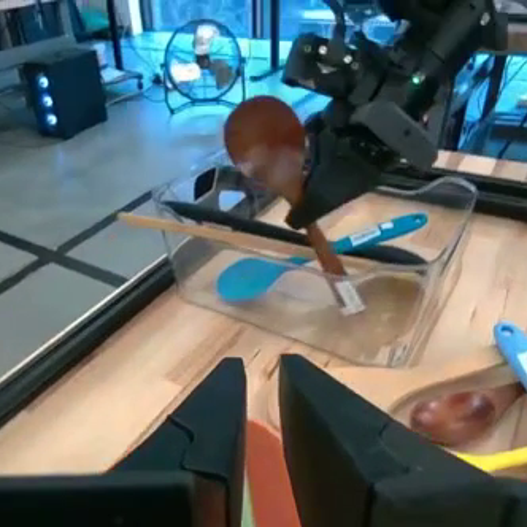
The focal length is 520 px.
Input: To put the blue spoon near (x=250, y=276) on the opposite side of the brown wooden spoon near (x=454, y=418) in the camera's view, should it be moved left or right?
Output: Right
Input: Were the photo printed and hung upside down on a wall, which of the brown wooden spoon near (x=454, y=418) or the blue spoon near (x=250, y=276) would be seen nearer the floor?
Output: The blue spoon
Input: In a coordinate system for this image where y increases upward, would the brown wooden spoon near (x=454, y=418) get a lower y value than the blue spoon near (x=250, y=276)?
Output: Yes
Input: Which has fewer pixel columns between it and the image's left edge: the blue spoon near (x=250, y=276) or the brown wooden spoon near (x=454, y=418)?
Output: The blue spoon
